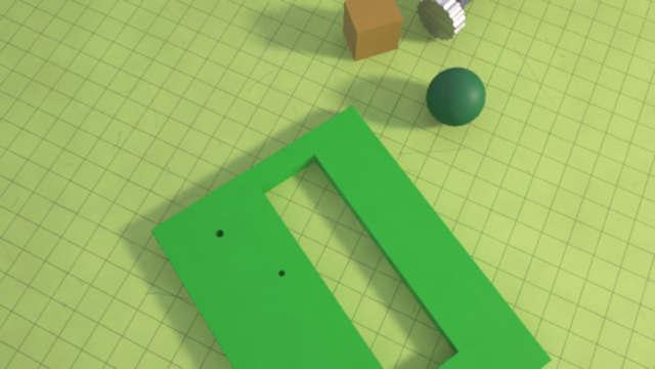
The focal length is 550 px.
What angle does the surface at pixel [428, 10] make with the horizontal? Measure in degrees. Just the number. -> 90
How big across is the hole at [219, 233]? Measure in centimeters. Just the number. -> 0.6
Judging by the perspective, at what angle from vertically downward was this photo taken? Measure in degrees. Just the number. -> 20
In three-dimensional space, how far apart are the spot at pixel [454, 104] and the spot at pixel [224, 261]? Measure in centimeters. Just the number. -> 19.2
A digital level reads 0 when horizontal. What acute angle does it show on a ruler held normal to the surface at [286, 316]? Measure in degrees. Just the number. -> 90
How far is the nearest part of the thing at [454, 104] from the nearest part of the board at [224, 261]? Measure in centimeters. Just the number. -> 4.2
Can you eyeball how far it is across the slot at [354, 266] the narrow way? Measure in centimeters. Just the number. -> 4.5
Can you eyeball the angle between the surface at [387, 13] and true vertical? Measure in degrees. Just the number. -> 90
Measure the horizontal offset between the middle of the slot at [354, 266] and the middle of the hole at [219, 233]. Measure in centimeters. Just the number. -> 9.5
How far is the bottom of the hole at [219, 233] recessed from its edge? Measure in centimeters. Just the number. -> 0.6
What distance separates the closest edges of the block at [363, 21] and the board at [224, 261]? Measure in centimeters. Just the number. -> 4.6
